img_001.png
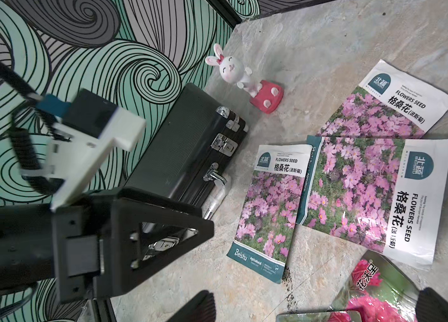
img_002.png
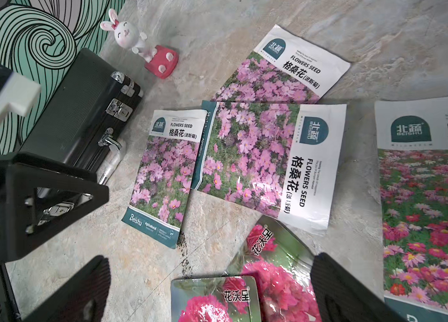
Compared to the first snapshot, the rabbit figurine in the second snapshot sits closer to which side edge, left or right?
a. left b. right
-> a. left
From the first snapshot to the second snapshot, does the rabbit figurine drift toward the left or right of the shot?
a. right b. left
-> b. left
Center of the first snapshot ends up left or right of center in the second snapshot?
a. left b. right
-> a. left
